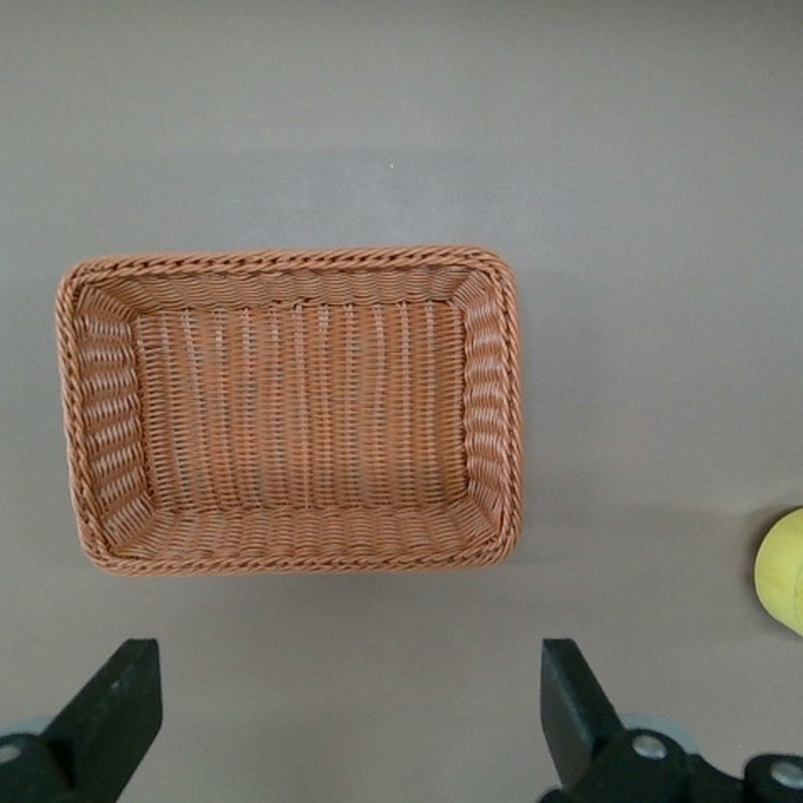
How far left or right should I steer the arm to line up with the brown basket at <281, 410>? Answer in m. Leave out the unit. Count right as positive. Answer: -0.085
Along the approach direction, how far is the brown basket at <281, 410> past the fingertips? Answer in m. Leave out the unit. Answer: 0.390
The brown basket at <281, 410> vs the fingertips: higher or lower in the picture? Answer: higher
